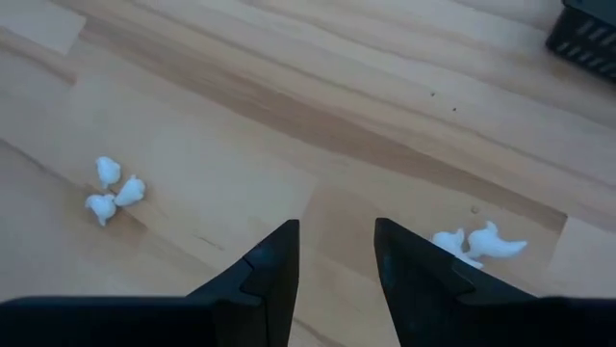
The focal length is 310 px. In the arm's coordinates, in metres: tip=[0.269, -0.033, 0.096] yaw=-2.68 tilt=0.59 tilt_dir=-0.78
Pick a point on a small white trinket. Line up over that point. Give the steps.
Small white trinket: at (133, 189)
Spot straight below the gripper: (360, 232)
Offset right in the picture ~ -0.170 m
Offset up in the picture ~ 0.032 m
Picture right, in the arm's axes = (cos(yaw), sin(yaw)) = (cos(-2.68), sin(-2.68)) = (-0.895, -0.445)
Picture up, in the arm's axes = (-sin(yaw), cos(yaw)) = (0.445, -0.895)
Move = offset right * picture right + offset up * picture up = -0.170 * (-0.895, -0.445) + 0.032 * (0.445, -0.895) = (0.166, 0.047) m
Goal = tip + move = (0.269, -0.033) + (0.166, 0.047) = (0.435, 0.014) m
Length of the move = sqrt(0.166**2 + 0.047**2) = 0.173 m
Lined up before moving (within 0.02 m)? 0.173 >= 0.02, so no
